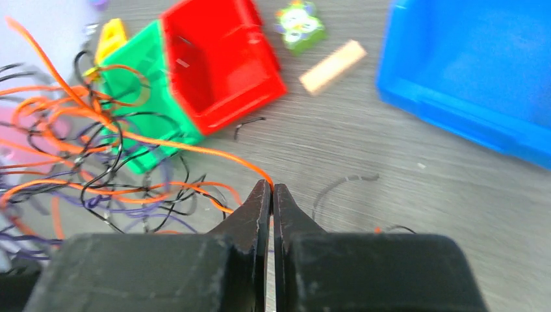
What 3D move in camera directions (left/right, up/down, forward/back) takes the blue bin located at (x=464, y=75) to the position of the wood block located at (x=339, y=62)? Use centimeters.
11.0 cm to the left, 2.9 cm up, 5.0 cm forward.
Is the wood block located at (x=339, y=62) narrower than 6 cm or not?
Yes.
